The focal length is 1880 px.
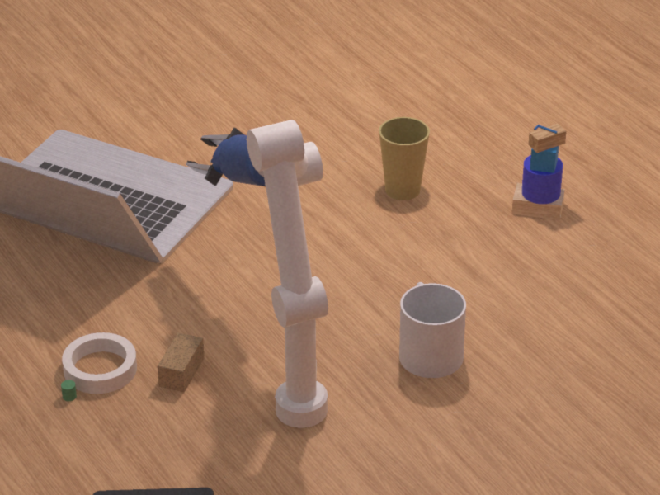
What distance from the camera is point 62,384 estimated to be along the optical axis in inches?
100.96

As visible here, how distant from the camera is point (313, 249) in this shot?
283.8 centimetres

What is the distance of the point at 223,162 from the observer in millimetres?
2610

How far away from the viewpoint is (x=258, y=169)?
236.0 centimetres

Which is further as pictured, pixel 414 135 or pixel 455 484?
pixel 414 135

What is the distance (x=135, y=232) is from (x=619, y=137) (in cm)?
84.5

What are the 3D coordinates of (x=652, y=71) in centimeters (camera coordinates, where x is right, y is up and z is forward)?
(55.5, 30.3, 323.3)

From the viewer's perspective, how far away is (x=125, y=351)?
103.11 inches

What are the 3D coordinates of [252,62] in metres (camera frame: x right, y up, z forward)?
(-0.134, 0.321, 3.261)

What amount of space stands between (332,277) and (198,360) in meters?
0.276

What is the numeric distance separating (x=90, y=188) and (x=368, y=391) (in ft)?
1.585

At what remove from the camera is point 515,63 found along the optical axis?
10.675 feet

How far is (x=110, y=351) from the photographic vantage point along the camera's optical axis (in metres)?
2.650

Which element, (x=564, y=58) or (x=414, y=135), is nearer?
(x=414, y=135)

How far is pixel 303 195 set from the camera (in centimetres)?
294.7

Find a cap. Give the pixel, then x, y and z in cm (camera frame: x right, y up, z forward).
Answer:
(68, 390), at (-35.5, -19.4, 255.7)

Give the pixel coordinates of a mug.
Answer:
(431,330)

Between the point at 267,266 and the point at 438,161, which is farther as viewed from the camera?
the point at 438,161

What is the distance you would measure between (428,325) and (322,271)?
0.968 feet
